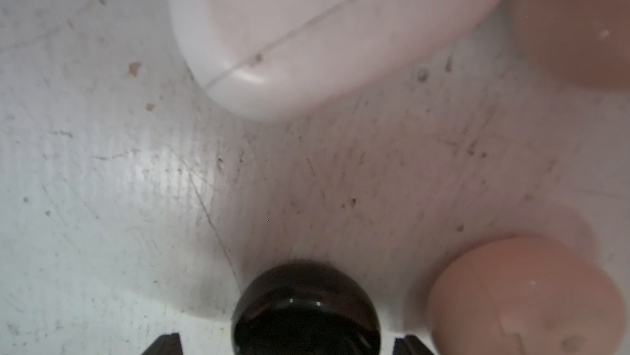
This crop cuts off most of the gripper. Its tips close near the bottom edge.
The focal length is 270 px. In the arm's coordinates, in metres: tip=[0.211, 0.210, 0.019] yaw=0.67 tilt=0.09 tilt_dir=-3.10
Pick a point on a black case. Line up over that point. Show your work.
Black case: pixel (306, 333)
Spot straight below the gripper: (294, 352)
Error right in the picture: about 0.003 m
Error up in the picture: about 0.015 m
Picture right, in the arm's axes = (cos(yaw), sin(yaw)) = (cos(0.67), sin(0.67)) = (0.784, 0.621)
Picture up, in the arm's axes = (-sin(yaw), cos(yaw)) = (-0.621, 0.784)
Move = error right * picture right + error up * picture up = 0.003 * (0.784, 0.621) + 0.015 * (-0.621, 0.784) = (-0.007, 0.014) m
Goal = tip + move = (0.211, 0.210) + (-0.007, 0.014) = (0.204, 0.224) m
Distance to move = sqrt((-0.007)^2 + 0.014^2) = 0.016 m
Lined up before moving (within 0.02 m)? 0.016 < 0.02, so yes
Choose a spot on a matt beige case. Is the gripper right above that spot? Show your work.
Matt beige case: pixel (525, 315)
Spot straight below the gripper: (294, 352)
Error right in the picture: about 0.062 m
Error up in the picture: about 0.027 m
Picture right, in the arm's axes = (cos(yaw), sin(yaw)) = (cos(0.67), sin(0.67)) = (0.784, 0.621)
Picture up, in the arm's axes = (-sin(yaw), cos(yaw)) = (-0.621, 0.784)
Move = error right * picture right + error up * picture up = 0.062 * (0.784, 0.621) + 0.027 * (-0.621, 0.784) = (0.032, 0.060) m
Goal = tip + move = (0.211, 0.210) + (0.032, 0.060) = (0.243, 0.270) m
Distance to move = sqrt(0.032^2 + 0.060^2) = 0.068 m
Lined up (within 0.02 m)? 0.068 >= 0.02, so no
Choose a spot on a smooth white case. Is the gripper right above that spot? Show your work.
Smooth white case: pixel (329, 23)
Spot straight below the gripper: (294, 352)
Error right in the picture: about 0.006 m
Error up in the picture: about 0.091 m
Picture right, in the arm's axes = (cos(yaw), sin(yaw)) = (cos(0.67), sin(0.67)) = (0.784, 0.621)
Picture up, in the arm's axes = (-sin(yaw), cos(yaw)) = (-0.621, 0.784)
Move = error right * picture right + error up * picture up = 0.006 * (0.784, 0.621) + 0.091 * (-0.621, 0.784) = (-0.052, 0.075) m
Goal = tip + move = (0.211, 0.210) + (-0.052, 0.075) = (0.159, 0.285) m
Distance to move = sqrt((-0.052)^2 + 0.075^2) = 0.091 m
Lined up (within 0.02 m)? 0.091 >= 0.02, so no
